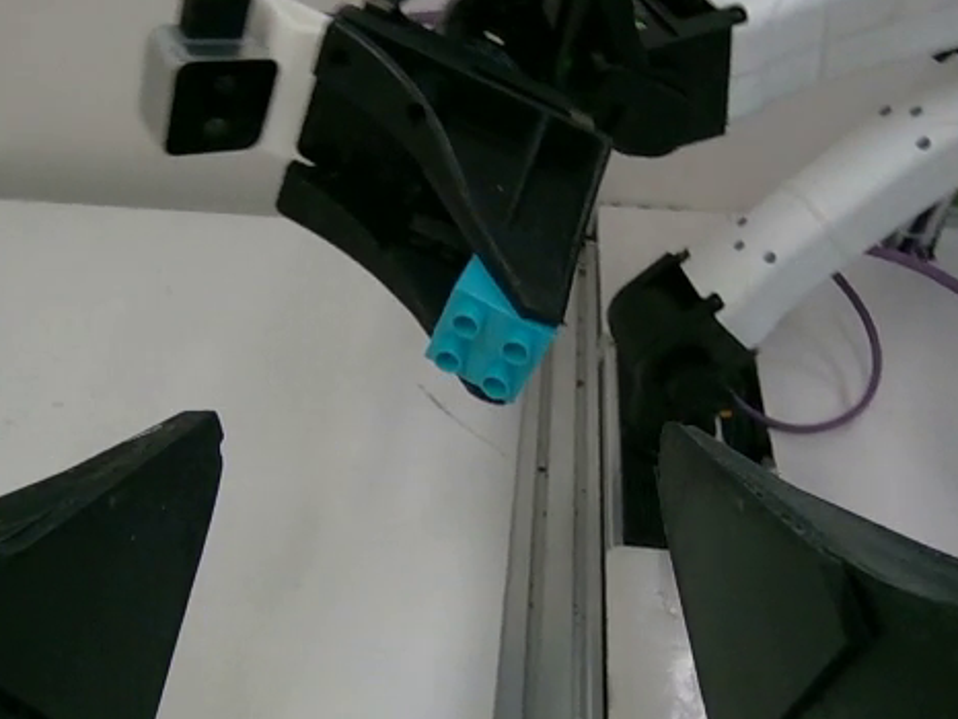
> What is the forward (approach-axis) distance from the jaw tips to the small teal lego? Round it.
3 inches.
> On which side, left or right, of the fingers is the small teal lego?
From what I can see, right.
